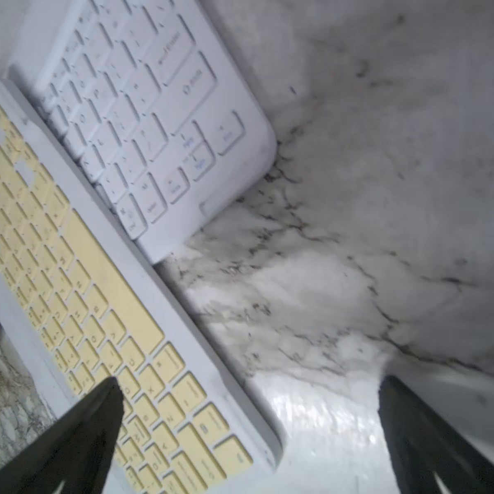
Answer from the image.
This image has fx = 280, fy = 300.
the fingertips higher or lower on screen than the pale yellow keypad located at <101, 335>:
lower
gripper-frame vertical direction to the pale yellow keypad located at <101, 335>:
down
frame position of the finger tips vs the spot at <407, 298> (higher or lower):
lower
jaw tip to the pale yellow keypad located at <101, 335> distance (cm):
11
